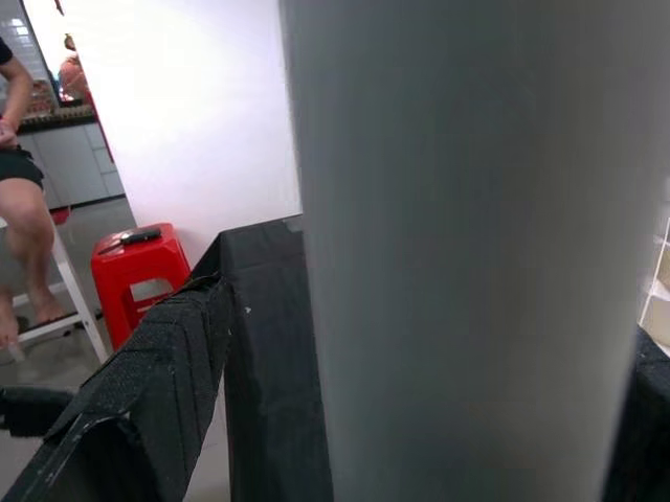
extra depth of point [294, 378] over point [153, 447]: 0.276 metres.
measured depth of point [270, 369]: 0.352 metres.
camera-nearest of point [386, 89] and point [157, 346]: Point [386, 89].
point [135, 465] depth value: 0.061 metres.
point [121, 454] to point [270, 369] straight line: 0.302 metres.
